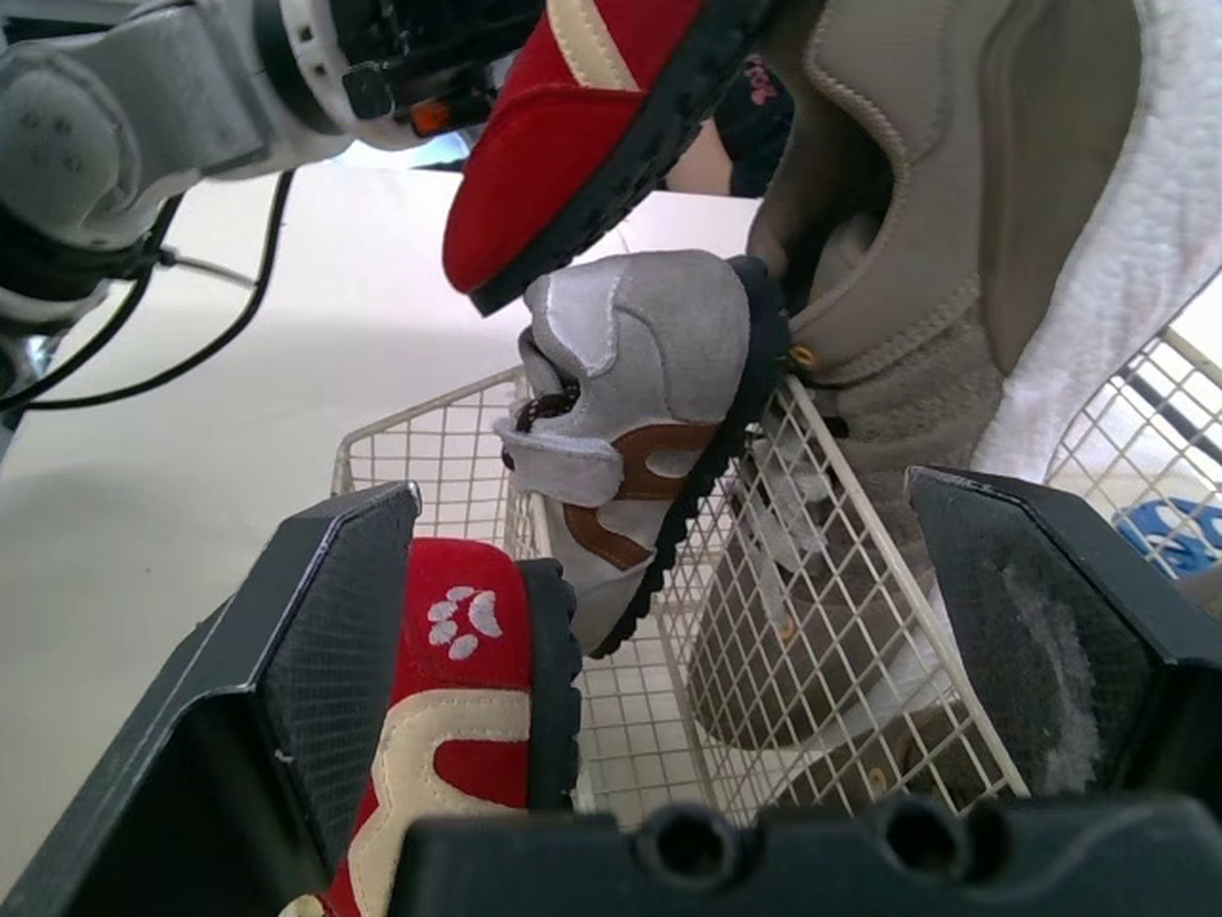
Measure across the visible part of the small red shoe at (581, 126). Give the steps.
Actual size ≈ 4.1 cm
Edges: (508, 81), (661, 177)
Size in the image = √((661 - 508)² + (177 - 81)²) = 181 px
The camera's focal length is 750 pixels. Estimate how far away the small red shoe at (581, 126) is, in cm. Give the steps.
Depth = focal length · actual size / size in the image = 750 · 4.1 / 181 = 17.0 cm
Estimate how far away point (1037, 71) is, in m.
0.147
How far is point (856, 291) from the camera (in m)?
0.174
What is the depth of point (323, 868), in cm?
6.9
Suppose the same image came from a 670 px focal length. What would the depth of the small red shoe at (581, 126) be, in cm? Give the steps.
Depth = focal length · actual size / size in the image = 670 · 4.1 / 181 = 15.2 cm
